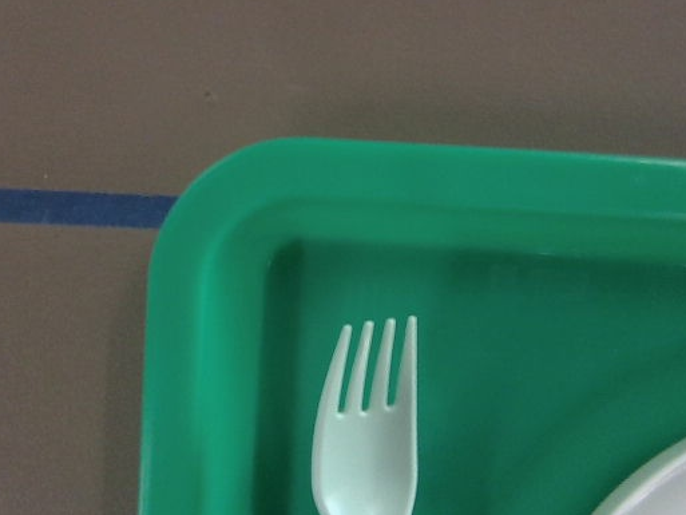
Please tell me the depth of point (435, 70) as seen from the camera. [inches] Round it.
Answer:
about 7 inches
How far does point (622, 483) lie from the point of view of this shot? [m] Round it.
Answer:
about 0.16 metres
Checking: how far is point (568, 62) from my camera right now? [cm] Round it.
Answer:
about 18 centimetres
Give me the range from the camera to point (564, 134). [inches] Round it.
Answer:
about 7 inches
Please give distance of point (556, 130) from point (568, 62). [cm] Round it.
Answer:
about 2 centimetres
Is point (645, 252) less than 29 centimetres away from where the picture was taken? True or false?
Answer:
true
